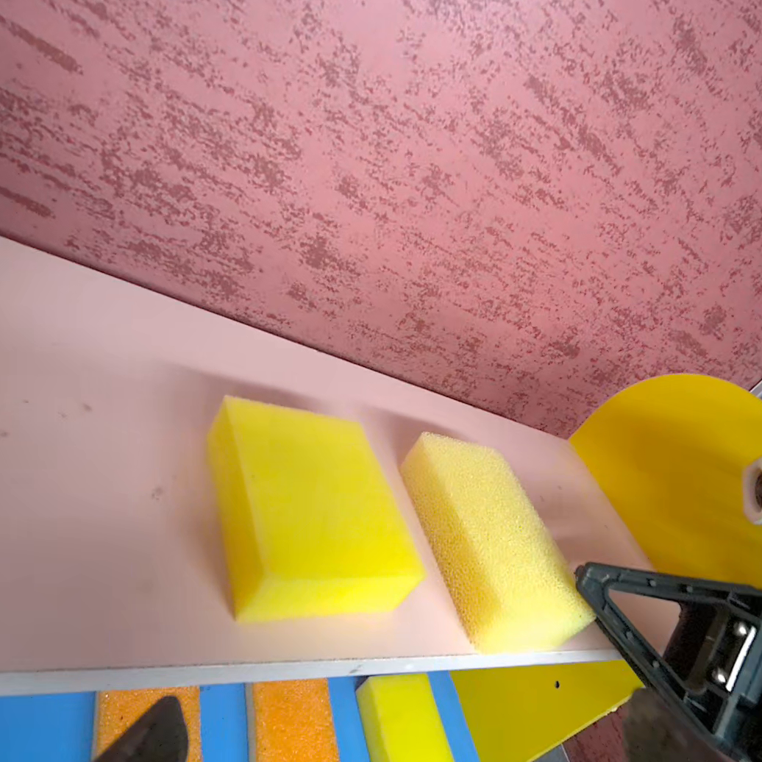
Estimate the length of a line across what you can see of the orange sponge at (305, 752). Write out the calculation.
Actual size ~ 7.0 cm
Edge pixels: (250, 756), (338, 750)
Size in the image = sqrt((338 - 250)**2 + (756 - 750)**2) = 88 px
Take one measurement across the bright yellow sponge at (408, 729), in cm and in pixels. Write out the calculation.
Actual size ~ 7.2 cm
Edge pixels: (366, 740), (440, 721)
Size in the image = sqrt((440 - 366)**2 + (740 - 721)**2) = 76 px
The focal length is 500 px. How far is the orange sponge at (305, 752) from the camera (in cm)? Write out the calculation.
Depth = focal length * actual size / size in the image = 500 * 7.0 / 88 = 39.8 cm
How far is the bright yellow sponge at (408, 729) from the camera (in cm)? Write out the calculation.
Depth = focal length * actual size / size in the image = 500 * 7.2 / 76 = 47.4 cm
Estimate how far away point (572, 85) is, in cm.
35.7
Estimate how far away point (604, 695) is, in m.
0.415
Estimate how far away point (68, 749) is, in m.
0.336
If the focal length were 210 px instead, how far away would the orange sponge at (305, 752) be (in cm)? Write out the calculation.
Depth = focal length * actual size / size in the image = 210 * 7.0 / 88 = 16.7 cm
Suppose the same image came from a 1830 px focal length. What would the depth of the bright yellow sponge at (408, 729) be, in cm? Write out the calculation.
Depth = focal length * actual size / size in the image = 1830 * 7.2 / 76 = 173.4 cm
